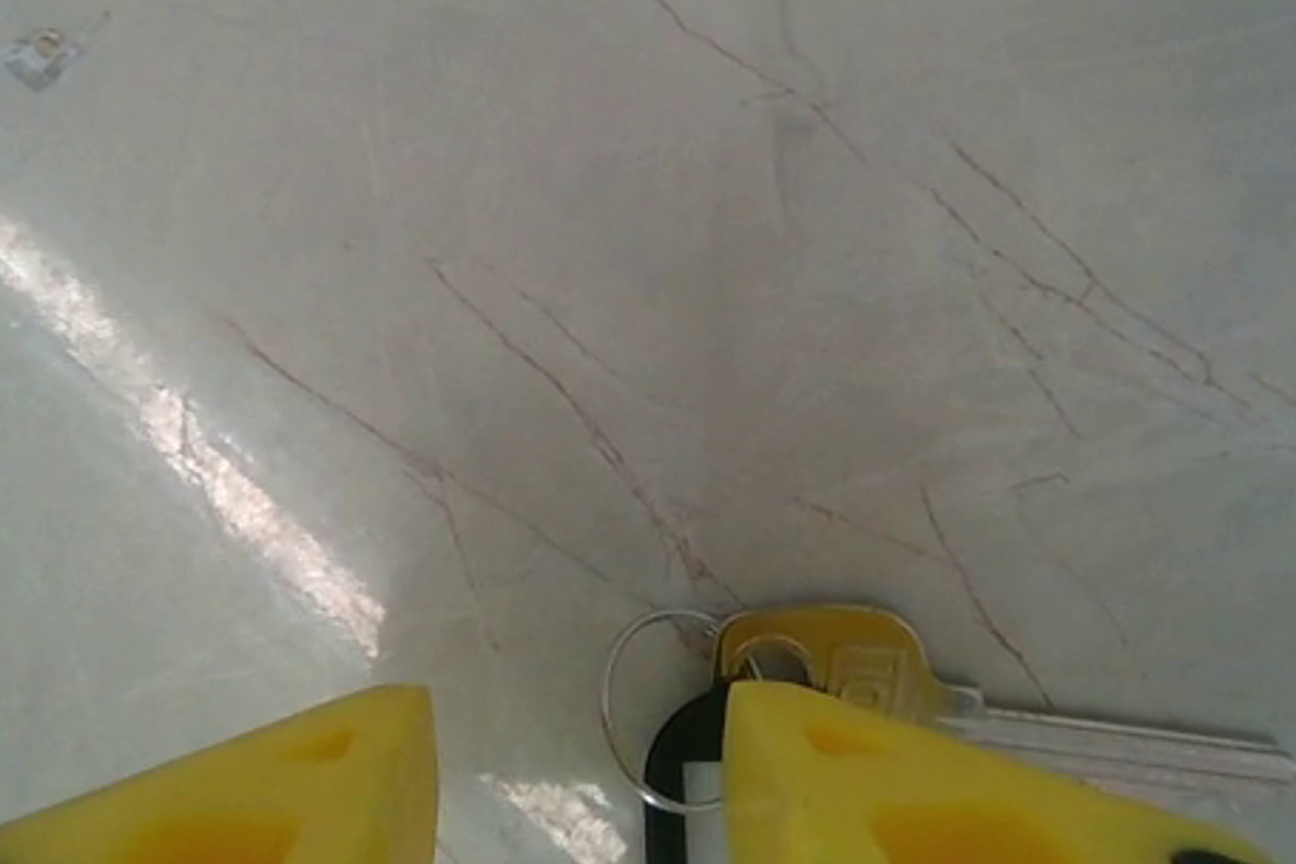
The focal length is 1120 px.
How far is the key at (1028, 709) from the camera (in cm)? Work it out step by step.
True span ≈ 5.2 cm
Endpoints: (730, 623), (1284, 784)
Span in the image = sqrt((1284 - 730)^2 + (784 - 623)^2) = 577 px
Distance from the camera = focal length * true span / span in the image = 1120 * 5.2 / 577 = 10.1 cm
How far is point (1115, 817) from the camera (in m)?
0.07
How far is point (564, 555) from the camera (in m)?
0.11
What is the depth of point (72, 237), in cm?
11.0
